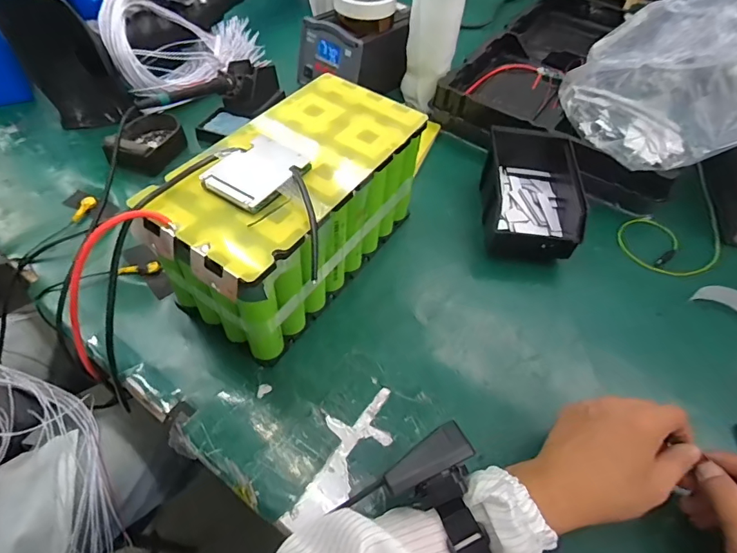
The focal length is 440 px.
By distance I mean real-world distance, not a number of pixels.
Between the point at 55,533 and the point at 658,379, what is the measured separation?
67.2 centimetres

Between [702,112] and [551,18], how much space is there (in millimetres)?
439

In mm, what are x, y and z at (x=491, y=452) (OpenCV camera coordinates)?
(111, 158, 399)

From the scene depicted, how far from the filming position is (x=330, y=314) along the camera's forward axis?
1.575ft

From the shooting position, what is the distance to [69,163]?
620 millimetres

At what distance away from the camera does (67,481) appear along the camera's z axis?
19.42 inches

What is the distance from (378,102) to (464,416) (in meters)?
0.34

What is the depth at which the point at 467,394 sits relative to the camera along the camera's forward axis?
428 millimetres

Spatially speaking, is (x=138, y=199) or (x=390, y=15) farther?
(x=390, y=15)

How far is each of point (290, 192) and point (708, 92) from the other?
58.6 cm

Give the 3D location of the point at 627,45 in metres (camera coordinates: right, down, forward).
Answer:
(0.319, -0.285, 0.547)

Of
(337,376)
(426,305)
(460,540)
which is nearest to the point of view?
(460,540)

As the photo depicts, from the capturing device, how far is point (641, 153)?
1.830ft

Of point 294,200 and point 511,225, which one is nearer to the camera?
point 294,200

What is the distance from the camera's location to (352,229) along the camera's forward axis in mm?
445

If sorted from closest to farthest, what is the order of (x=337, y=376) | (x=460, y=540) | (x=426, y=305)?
1. (x=460, y=540)
2. (x=337, y=376)
3. (x=426, y=305)

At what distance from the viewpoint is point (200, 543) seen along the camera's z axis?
0.88 metres

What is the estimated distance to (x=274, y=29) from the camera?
1.02 metres

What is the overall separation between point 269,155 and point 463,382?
281mm

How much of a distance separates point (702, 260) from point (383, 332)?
1.332ft

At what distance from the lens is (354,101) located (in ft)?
1.56

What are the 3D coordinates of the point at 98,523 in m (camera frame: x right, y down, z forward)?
(-0.305, 0.280, 0.504)

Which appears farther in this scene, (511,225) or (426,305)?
(511,225)
